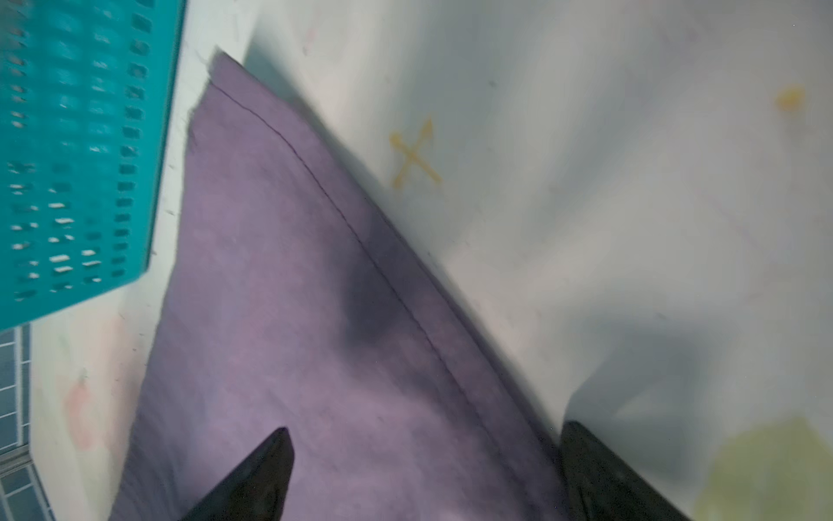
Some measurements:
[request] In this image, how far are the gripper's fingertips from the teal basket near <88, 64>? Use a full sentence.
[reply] The separation between the fingertips and the teal basket near <88, 64> measures 223 millimeters.
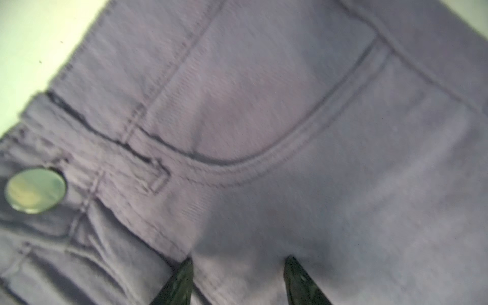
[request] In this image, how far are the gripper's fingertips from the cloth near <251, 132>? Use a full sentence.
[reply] The separation between the fingertips and the cloth near <251, 132> measures 64 millimeters.
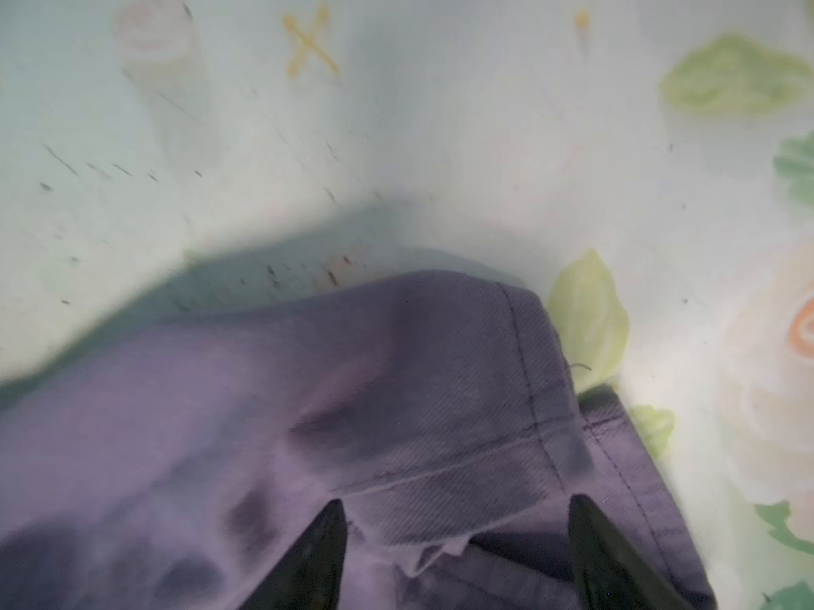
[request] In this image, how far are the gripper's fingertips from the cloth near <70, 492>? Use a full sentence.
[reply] The separation between the fingertips and the cloth near <70, 492> measures 194 millimeters.
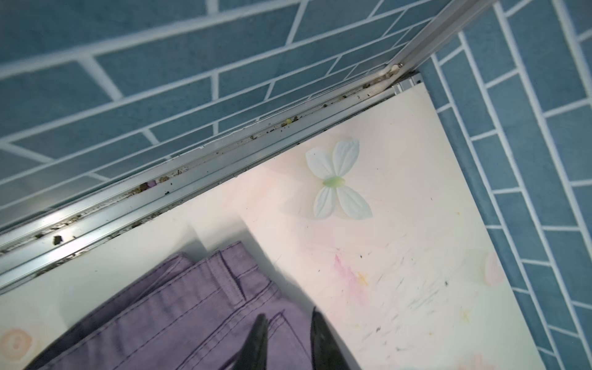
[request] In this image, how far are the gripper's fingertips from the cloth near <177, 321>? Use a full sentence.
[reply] The separation between the fingertips and the cloth near <177, 321> measures 167 millimeters.
